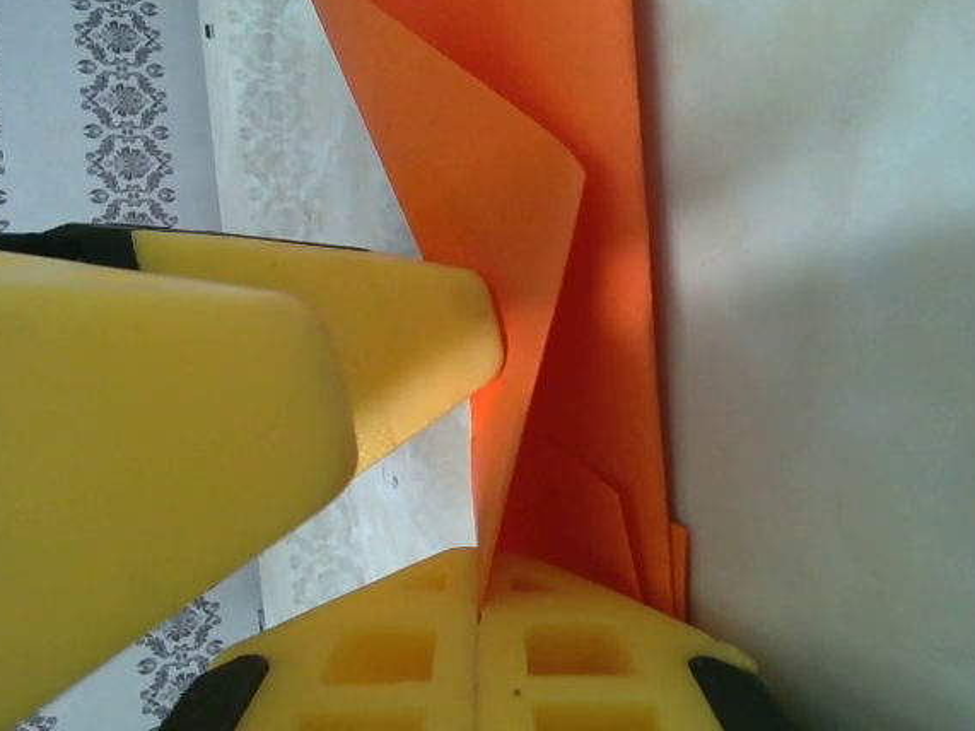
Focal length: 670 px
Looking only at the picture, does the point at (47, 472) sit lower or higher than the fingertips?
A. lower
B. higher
B

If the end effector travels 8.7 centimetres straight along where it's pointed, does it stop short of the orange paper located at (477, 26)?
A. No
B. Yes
A

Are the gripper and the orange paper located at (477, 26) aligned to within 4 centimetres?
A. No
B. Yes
A

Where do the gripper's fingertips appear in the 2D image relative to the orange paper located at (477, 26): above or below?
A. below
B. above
A

